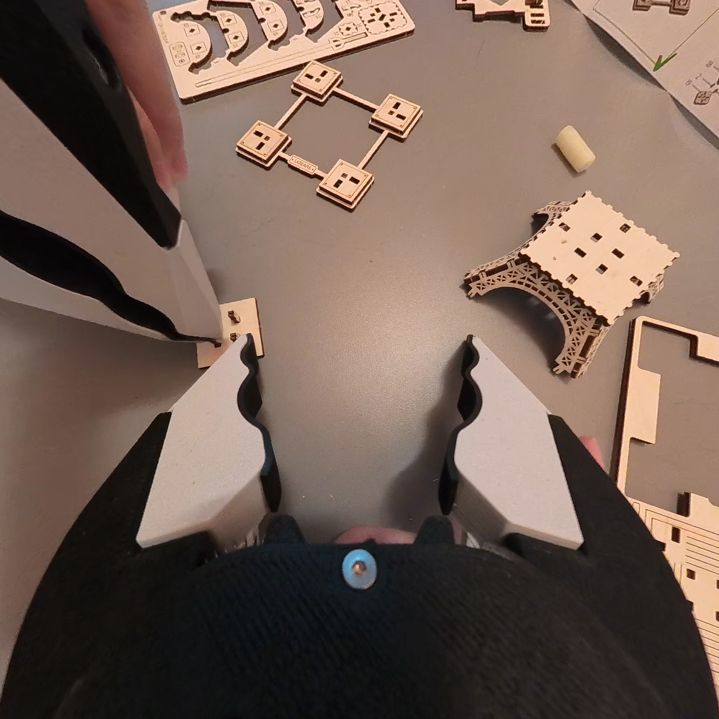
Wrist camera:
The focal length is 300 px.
[request] Is the spot at pixel (x=663, y=542) at less than 20 cm from the camera?
[reply] yes
[request] is the small square plate located at (x=243, y=322) nearer to camera compared to the instruction leaflet located at (x=669, y=42)
[reply] yes
[request] Judge whether the pale peg located at (x=575, y=148) lies more than 26 cm away from the camera.
[reply] no
[request] How far does the camera sit from the grey worktop located at (x=350, y=311)?
[reply] 15.7 cm
[request] Estimate the distance from the camera to the spot at pixel (x=139, y=497).
[reply] 6.4 cm
[request] Where along the depth axis is the spot at pixel (x=651, y=405), counting from the camera?
[reply] 13.7 cm
[request] How far is it from the pale peg located at (x=575, y=148) over to the part-punched sheet located at (x=280, y=42)?
[reply] 20.6 cm
